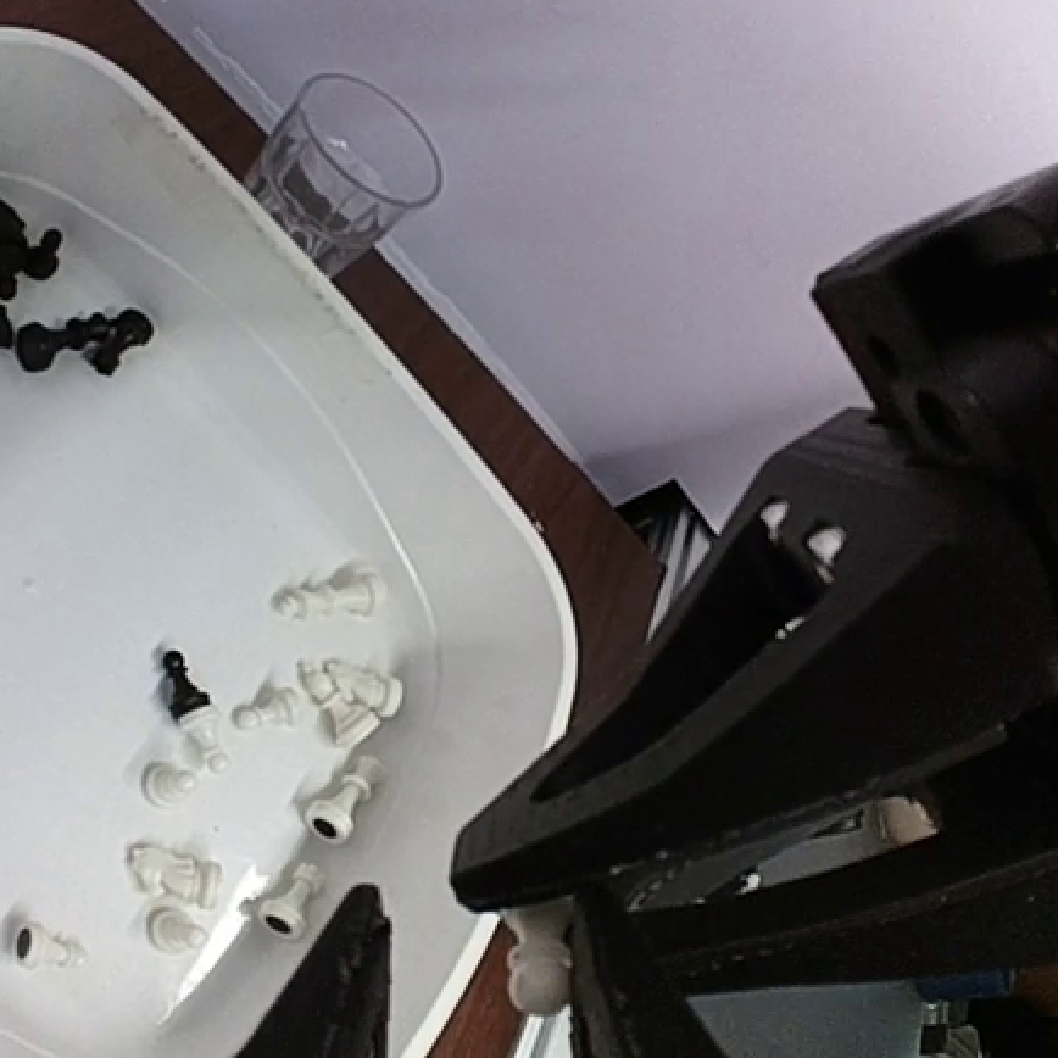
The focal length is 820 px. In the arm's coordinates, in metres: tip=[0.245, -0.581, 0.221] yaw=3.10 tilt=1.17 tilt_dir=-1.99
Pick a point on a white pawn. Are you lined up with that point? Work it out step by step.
White pawn: pixel (332, 815)
Going straight down, the gripper lands at: (484, 923)
Offset right in the picture ≈ 0.089 m (as if seen from straight overhead; perspective puts the point's pixel left of the landing spot)
Offset up in the picture ≈ 0.057 m
Picture right, in the arm's axes = (cos(yaw), sin(yaw)) = (cos(3.10), sin(3.10)) = (-0.999, 0.042)
Picture up, in the arm's axes = (-sin(yaw), cos(yaw)) = (-0.042, -0.999)
Move = offset right · picture right + offset up · picture up = 0.089 · (-0.999, 0.042) + 0.057 · (-0.042, -0.999) = (-0.091, -0.053) m
New position = tip + move = (0.245, -0.581) + (-0.091, -0.053) = (0.154, -0.634) m
Distance to move = √((-0.091)² + (-0.053)²) = 0.105 m
Lined up (within 0.02 m)? 0.105 ≥ 0.02, so no
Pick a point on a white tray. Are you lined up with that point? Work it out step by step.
White tray: pixel (59, 522)
Going straight down, the gripper lands at: (484, 923)
Offset right in the picture ≈ -0.035 m
Offset up in the picture ≈ 0.139 m
Picture right, in the arm's axes = (cos(yaw), sin(yaw)) = (cos(3.10), sin(3.10)) = (-0.999, 0.042)
Picture up, in the arm's axes = (-sin(yaw), cos(yaw)) = (-0.042, -0.999)
Move = offset right · picture right + offset up · picture up = -0.035 · (-0.999, 0.042) + 0.139 · (-0.042, -0.999) = (0.029, -0.140) m
New position = tip + move = (0.245, -0.581) + (0.029, -0.140) = (0.274, -0.721) m
Distance to move = √(0.029² + (-0.140)²) = 0.143 m
Lined up (within 0.02 m)? 0.143 ≥ 0.02, so no
